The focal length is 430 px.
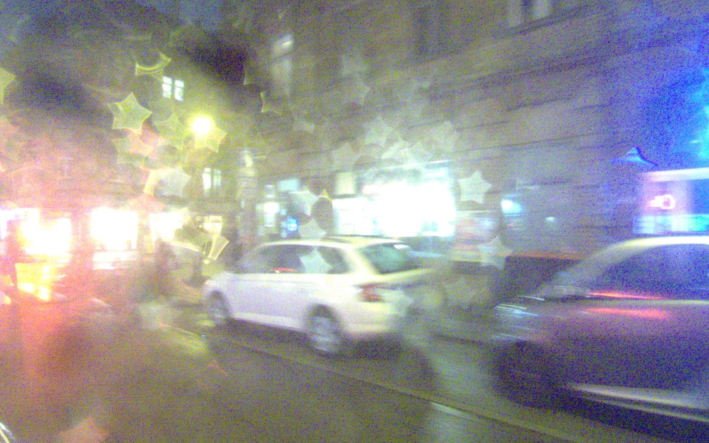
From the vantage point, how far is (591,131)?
767 centimetres

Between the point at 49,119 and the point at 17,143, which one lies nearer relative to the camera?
the point at 49,119

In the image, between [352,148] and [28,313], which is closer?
[28,313]

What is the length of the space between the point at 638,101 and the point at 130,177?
33.4 meters

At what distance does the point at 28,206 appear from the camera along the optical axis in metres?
32.4

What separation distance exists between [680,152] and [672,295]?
473 centimetres

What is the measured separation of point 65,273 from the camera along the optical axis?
629 inches

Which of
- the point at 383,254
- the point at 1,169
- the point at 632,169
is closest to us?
the point at 383,254

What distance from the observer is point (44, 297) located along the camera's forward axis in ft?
32.3

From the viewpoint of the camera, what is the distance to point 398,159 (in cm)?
1029

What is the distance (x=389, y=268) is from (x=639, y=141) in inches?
197

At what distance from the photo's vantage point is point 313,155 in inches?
472

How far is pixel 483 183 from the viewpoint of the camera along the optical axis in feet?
29.0

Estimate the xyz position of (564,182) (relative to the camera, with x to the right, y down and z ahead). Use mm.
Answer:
(3853, -685, 7981)

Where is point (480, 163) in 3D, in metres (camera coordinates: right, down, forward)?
(2.60, -1.16, 8.95)

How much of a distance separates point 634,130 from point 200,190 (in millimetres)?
34550

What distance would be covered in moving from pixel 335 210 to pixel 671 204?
722 centimetres

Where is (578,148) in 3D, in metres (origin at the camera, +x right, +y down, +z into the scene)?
(4.00, -1.27, 7.80)

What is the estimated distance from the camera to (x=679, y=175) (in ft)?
23.0

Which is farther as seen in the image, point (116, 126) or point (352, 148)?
point (116, 126)

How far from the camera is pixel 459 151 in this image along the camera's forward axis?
364 inches

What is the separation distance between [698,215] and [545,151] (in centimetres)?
252

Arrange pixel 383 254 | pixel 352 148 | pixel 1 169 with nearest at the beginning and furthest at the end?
1. pixel 383 254
2. pixel 352 148
3. pixel 1 169
